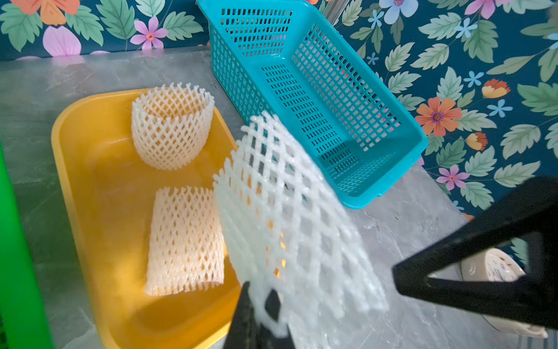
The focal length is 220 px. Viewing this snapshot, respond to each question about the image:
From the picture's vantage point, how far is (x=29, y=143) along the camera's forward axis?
8.84 inches

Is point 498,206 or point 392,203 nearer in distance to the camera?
point 498,206

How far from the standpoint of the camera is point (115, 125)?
0.818 ft

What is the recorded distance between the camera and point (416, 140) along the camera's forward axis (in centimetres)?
38.6

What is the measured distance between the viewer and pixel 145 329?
7.82 inches

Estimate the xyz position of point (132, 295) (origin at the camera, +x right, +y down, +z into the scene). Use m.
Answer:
(-0.141, 0.108, 0.207)

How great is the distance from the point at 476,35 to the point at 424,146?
28.6 cm

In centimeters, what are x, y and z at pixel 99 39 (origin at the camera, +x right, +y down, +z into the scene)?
(-27.5, -19.4, 31.3)

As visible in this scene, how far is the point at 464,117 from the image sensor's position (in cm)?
52.6

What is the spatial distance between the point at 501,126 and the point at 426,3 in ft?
0.942

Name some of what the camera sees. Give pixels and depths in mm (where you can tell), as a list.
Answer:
- blue basket (299,86): 482 mm
- yellow tray (93,172): 235 mm
- flattened net (292,228)

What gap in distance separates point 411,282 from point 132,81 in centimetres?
39.2

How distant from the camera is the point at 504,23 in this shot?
433mm

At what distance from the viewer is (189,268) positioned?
0.214m

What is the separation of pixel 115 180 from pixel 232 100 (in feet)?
0.668

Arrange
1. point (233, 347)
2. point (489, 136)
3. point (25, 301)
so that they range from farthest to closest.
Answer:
point (489, 136)
point (25, 301)
point (233, 347)

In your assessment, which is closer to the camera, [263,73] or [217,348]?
[217,348]

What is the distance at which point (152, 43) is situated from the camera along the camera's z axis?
1.201 feet
